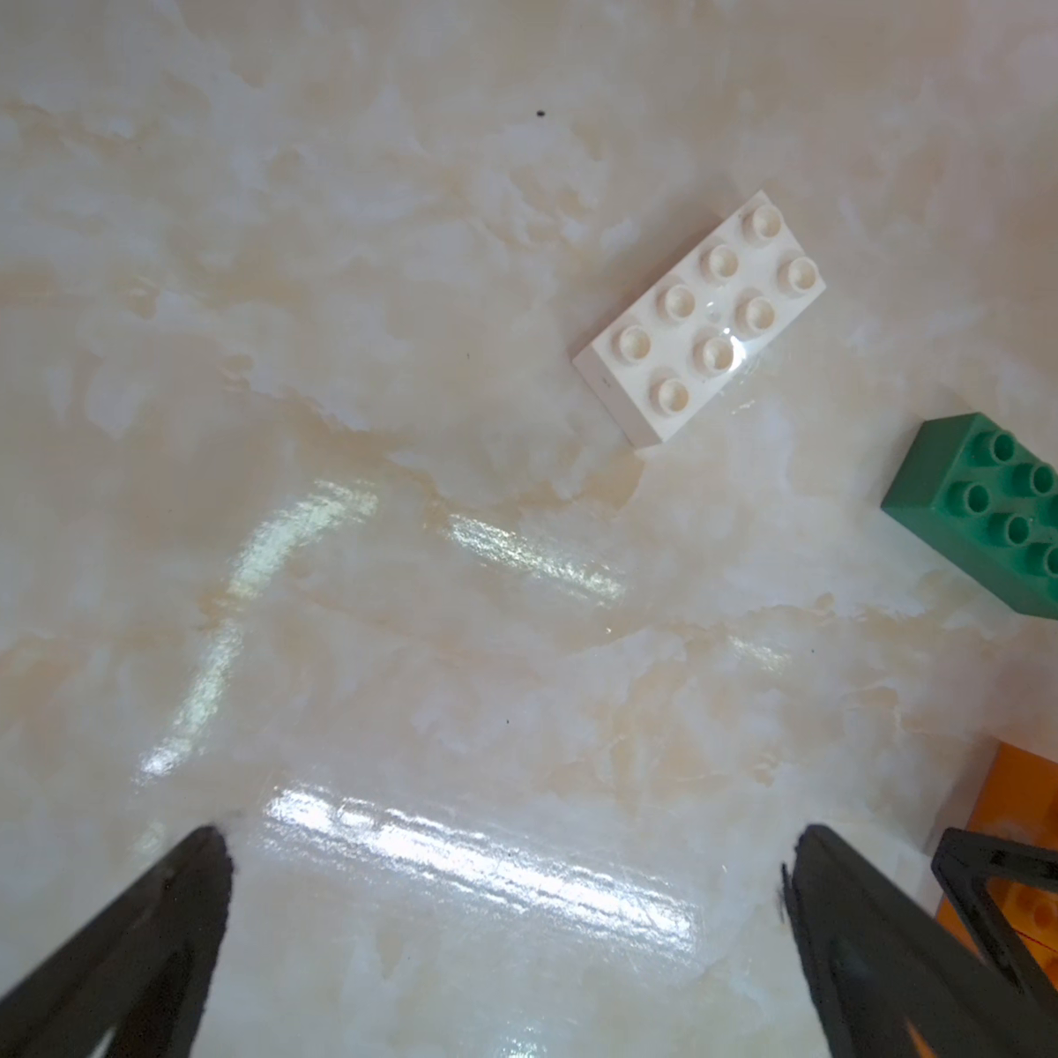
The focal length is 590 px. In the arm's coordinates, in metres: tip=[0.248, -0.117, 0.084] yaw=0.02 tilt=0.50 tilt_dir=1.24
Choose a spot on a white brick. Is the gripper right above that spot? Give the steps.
White brick: pixel (701, 315)
Spot straight below the gripper: (469, 709)
Error right in the picture ≈ 0.060 m
Error up in the picture ≈ 0.101 m
Picture right, in the arm's axes = (cos(yaw), sin(yaw)) = (cos(0.02), sin(0.02)) = (1.000, 0.020)
Picture up, in the arm's axes = (-sin(yaw), cos(yaw)) = (-0.020, 1.000)
Move = error right × picture right + error up × picture up = 0.060 × (1.000, 0.020) + 0.101 × (-0.020, 1.000) = (0.058, 0.102) m
Goal = tip + move = (0.248, -0.117) + (0.058, 0.102) = (0.306, -0.015) m
Length of the move = √(0.058² + 0.102²) = 0.117 m
Lined up (within 0.02 m)? 0.117 ≥ 0.02, so no
